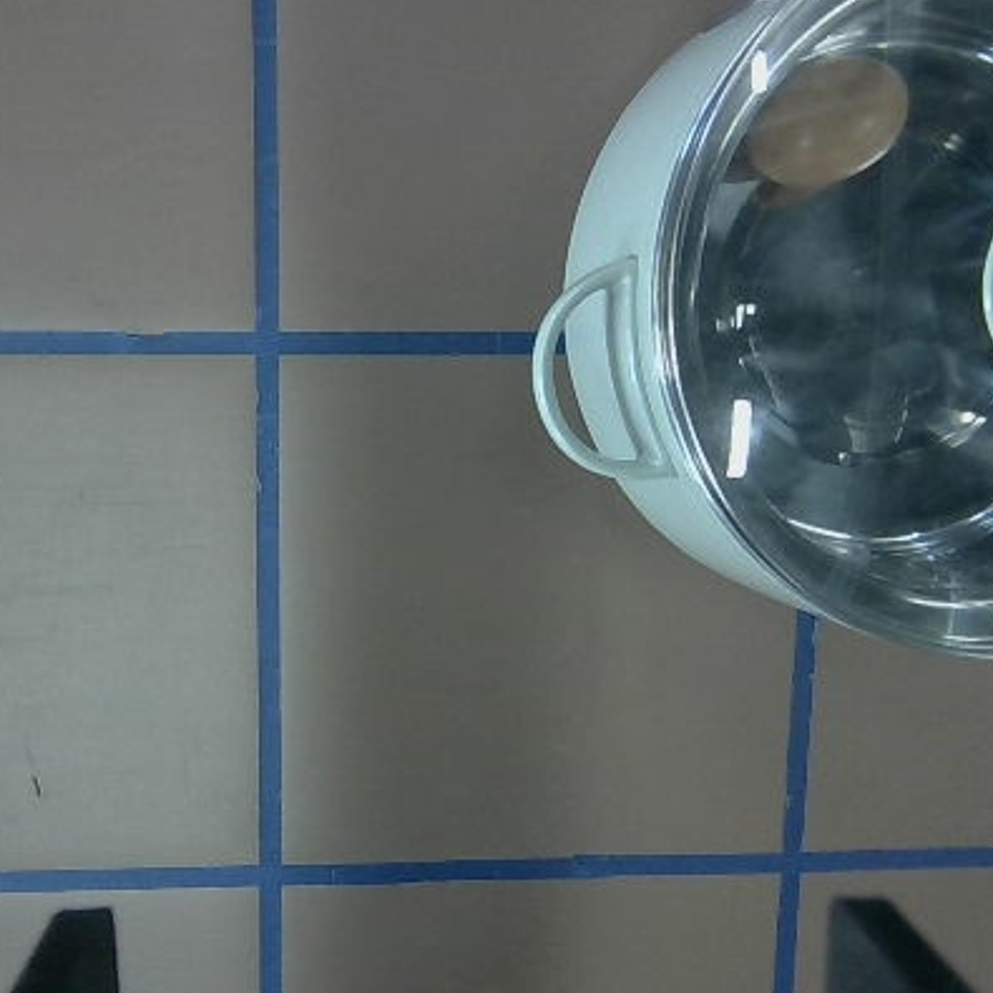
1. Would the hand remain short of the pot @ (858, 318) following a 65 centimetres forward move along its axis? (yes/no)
No.
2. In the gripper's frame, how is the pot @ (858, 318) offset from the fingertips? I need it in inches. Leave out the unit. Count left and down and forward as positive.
[-7.0, -3.9, 12.4]
